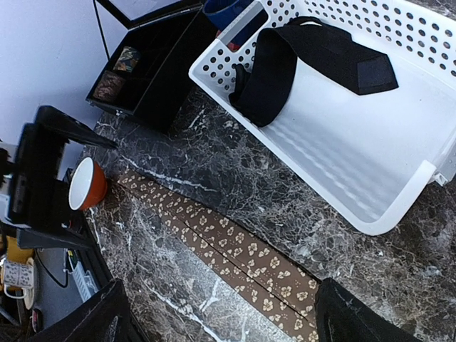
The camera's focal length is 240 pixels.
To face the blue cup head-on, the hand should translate 0.2 cm to the left and 16.5 cm up.
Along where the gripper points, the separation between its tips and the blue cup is 31.0 cm.
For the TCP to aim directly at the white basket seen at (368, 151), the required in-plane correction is 14.9 cm to the right and 1.2 cm up.
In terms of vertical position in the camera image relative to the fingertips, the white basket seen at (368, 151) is further up.
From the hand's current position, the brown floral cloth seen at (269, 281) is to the right.
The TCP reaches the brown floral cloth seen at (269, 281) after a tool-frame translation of 4.9 cm to the right, 11.2 cm down and 9.6 cm forward.
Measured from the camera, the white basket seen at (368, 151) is 21.8 cm away.
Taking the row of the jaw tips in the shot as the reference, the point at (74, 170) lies above it.
